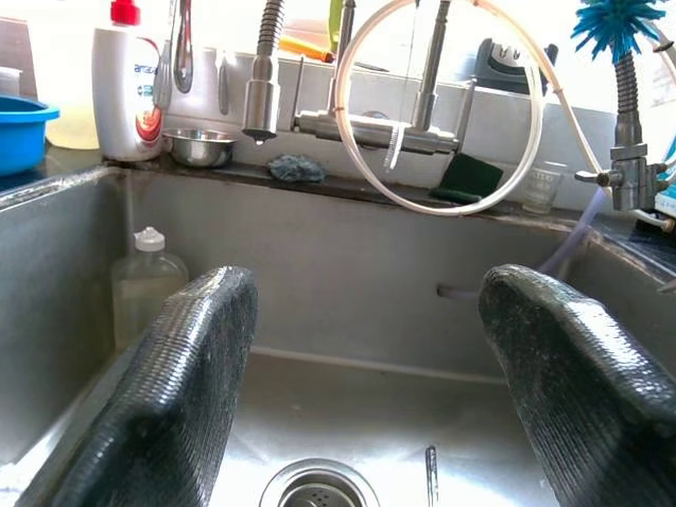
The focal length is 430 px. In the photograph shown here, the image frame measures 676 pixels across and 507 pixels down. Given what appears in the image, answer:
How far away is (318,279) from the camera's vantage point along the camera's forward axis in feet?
1.701

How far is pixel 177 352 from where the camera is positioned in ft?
0.202

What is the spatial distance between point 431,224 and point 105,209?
1.173 feet

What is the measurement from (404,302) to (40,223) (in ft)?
1.260

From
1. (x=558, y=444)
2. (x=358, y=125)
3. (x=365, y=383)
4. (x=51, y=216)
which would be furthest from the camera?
(x=365, y=383)

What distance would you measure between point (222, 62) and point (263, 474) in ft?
1.477

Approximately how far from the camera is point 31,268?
35.0cm

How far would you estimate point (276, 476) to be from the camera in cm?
39.9

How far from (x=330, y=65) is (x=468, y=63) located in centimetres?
18.0

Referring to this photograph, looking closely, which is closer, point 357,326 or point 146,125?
point 146,125

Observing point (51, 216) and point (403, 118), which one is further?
point (403, 118)

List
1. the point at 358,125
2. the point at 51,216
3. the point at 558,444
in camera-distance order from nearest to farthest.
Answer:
the point at 558,444
the point at 51,216
the point at 358,125

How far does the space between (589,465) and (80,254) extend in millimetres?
457

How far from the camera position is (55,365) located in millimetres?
395

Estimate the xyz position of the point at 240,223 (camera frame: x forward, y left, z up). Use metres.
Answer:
(0.499, 0.114, 0.035)

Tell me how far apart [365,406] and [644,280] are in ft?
1.024

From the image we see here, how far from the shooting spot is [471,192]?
1.680 feet

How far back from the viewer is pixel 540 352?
7.4 cm

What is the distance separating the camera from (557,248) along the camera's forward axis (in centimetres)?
49.0

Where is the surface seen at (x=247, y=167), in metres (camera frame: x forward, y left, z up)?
(0.507, 0.108, 0.103)

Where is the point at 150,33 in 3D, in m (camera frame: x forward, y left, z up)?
(0.450, 0.201, 0.236)

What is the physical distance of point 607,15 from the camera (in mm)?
300
